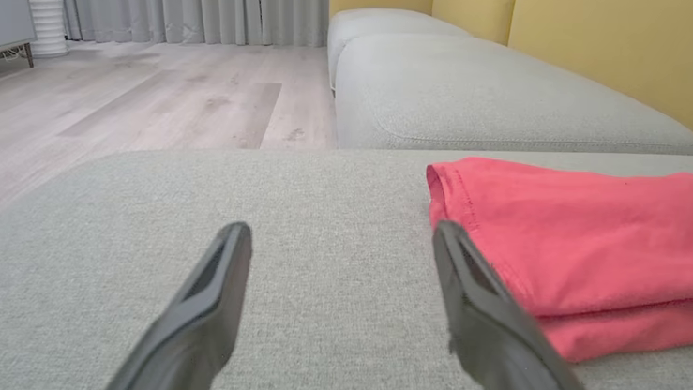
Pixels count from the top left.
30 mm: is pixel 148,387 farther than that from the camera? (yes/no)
Yes.
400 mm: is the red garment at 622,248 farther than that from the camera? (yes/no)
No.
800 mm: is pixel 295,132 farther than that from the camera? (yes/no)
Yes.
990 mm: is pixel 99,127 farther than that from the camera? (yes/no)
Yes.
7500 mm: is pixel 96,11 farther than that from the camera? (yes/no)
No.
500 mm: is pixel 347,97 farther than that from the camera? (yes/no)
Yes.
